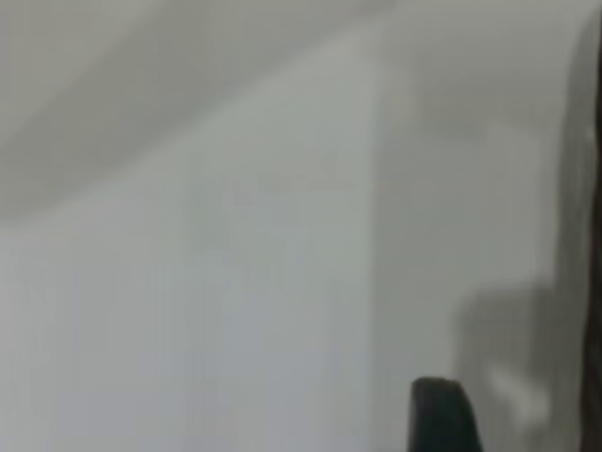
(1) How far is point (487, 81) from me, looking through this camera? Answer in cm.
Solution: approx. 29.4cm
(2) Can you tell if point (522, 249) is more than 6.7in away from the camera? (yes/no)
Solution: yes
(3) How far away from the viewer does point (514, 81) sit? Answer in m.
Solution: approx. 0.291m
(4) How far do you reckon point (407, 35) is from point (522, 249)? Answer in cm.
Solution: approx. 9.0cm
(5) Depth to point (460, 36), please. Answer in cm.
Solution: approx. 29.8cm
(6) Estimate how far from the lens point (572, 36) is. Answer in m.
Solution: approx. 0.287m
